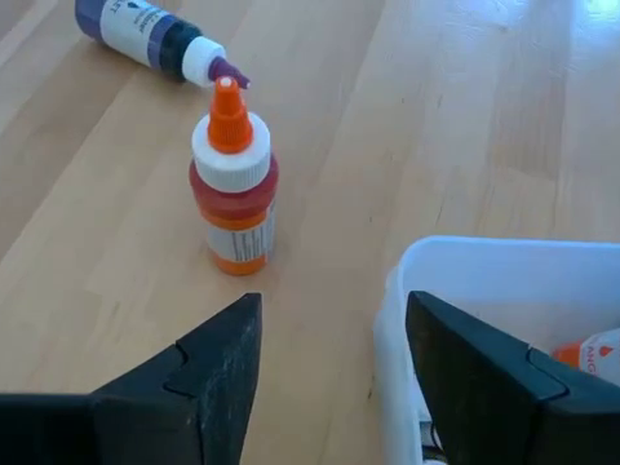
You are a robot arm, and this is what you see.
Prompt: Which has the larger distance to the camera, pixel (337, 34) or pixel (557, 216)?
(A) pixel (337, 34)
(B) pixel (557, 216)
Response: (A) pixel (337, 34)

Prompt: Given pixel (505, 344) and pixel (371, 175), return the one farther from the camera.
(A) pixel (371, 175)
(B) pixel (505, 344)
Response: (A) pixel (371, 175)

Prompt: Find the distance between pixel (74, 75) and pixel (337, 34).
(A) 18.4 cm
(B) 10.8 cm
Response: (A) 18.4 cm

